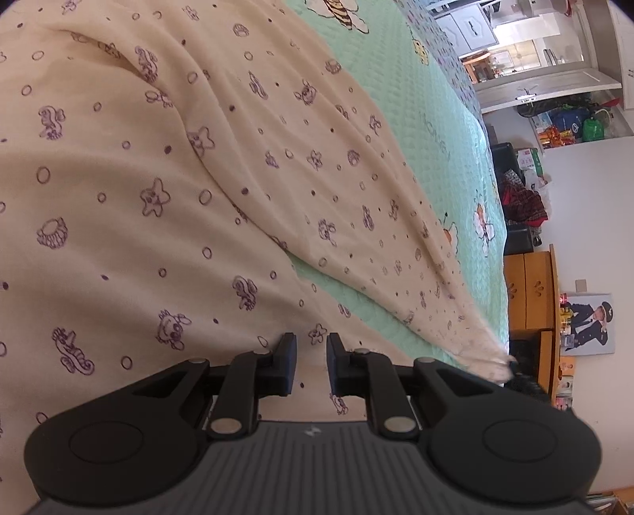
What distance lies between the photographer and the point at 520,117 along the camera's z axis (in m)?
1.99

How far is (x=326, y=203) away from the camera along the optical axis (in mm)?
177

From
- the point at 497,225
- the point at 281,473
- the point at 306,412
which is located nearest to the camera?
the point at 281,473

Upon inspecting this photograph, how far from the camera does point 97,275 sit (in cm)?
8.2

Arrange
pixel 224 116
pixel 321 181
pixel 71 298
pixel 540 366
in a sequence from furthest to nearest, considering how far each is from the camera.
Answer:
pixel 540 366 → pixel 321 181 → pixel 224 116 → pixel 71 298

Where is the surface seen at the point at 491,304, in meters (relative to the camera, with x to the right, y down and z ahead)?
(0.403, 0.077, 0.574)

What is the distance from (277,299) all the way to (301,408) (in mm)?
61

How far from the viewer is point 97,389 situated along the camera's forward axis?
77 millimetres

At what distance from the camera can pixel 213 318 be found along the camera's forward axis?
0.389 feet

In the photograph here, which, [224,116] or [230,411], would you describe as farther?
[224,116]

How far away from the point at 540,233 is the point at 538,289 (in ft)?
2.56

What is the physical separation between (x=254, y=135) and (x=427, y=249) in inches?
8.58

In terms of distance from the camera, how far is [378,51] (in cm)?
29.2

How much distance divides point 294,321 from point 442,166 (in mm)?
364

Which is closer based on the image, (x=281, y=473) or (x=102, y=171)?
(x=281, y=473)

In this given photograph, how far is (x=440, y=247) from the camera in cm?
30.5

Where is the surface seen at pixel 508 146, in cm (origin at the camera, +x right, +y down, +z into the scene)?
(119.9, -75.6, 139.4)

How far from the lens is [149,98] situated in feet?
0.31

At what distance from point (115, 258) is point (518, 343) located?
69.40 inches

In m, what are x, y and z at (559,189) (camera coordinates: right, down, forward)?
(1.904, -0.620, 1.608)

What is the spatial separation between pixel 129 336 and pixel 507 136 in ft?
9.70

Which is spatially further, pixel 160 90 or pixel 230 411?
pixel 160 90

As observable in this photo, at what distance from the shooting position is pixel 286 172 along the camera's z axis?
0.508ft
